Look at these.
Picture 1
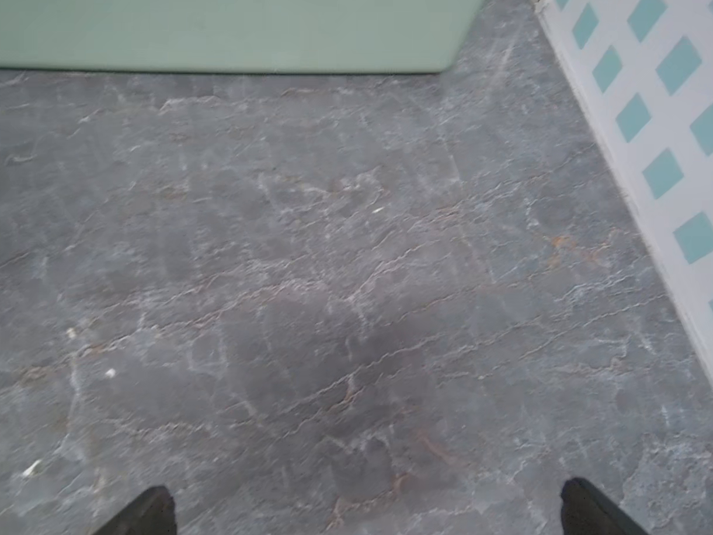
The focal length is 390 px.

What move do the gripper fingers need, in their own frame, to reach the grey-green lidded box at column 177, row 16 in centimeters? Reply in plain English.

I'd say 11.7 cm to the left, 12.3 cm up and 22.0 cm forward.

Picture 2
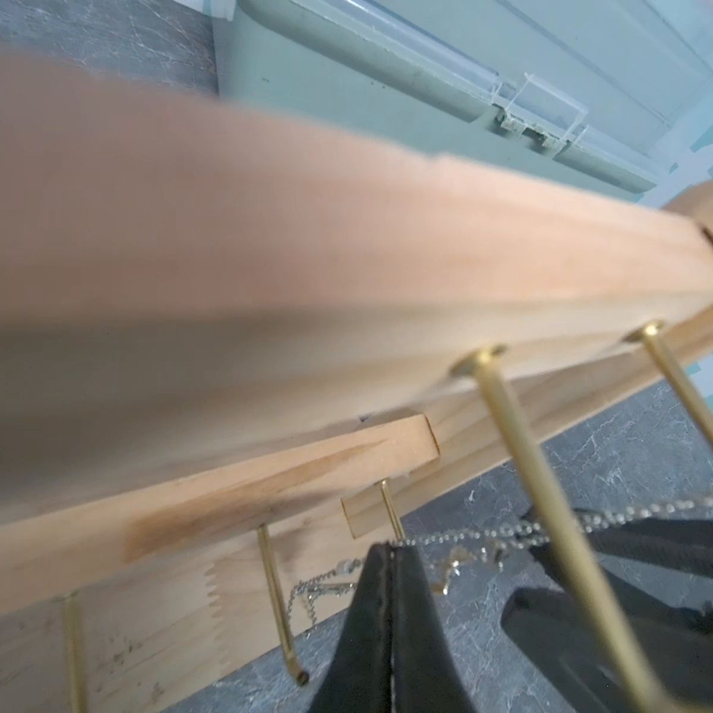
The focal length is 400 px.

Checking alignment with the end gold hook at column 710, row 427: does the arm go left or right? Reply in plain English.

The end gold hook at column 710, row 427? right.

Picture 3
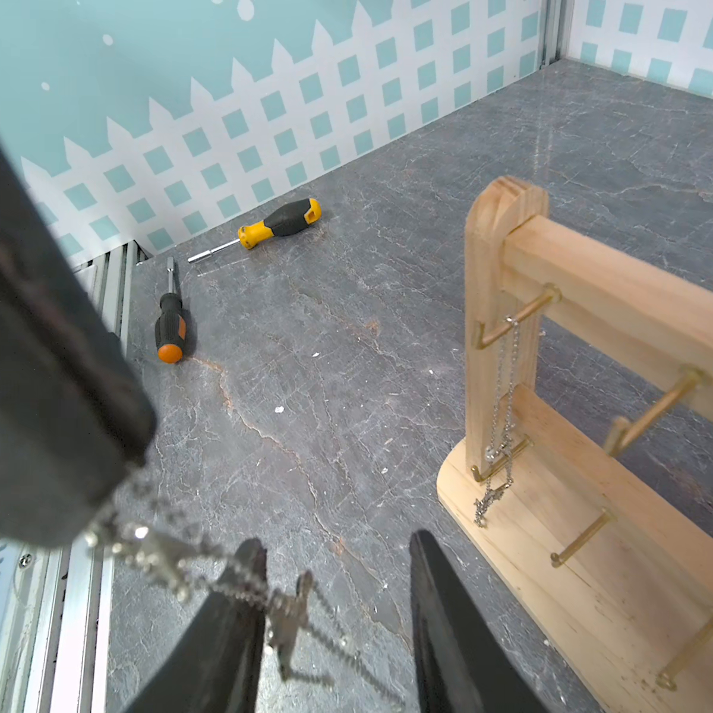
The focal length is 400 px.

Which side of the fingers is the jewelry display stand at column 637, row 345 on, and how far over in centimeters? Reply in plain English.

Something like 8.0 cm to the right.

